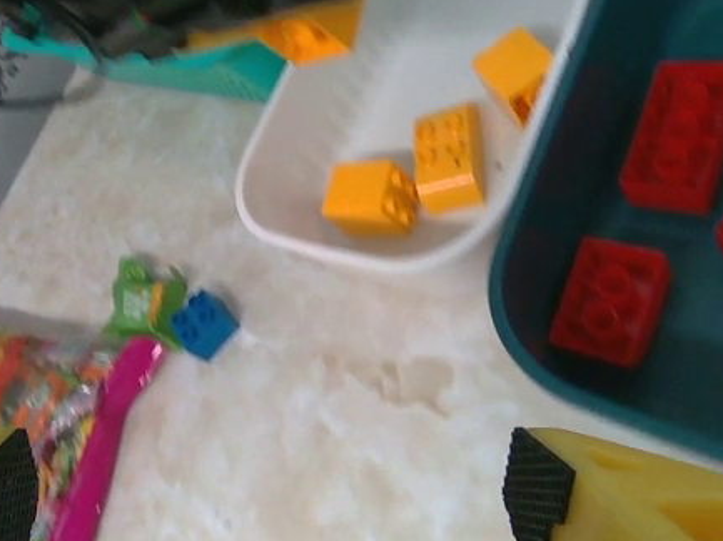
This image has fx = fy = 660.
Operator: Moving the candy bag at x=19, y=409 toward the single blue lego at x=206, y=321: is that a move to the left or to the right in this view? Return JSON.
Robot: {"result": "right"}
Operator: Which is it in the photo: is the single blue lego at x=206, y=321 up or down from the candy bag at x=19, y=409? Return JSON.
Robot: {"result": "up"}
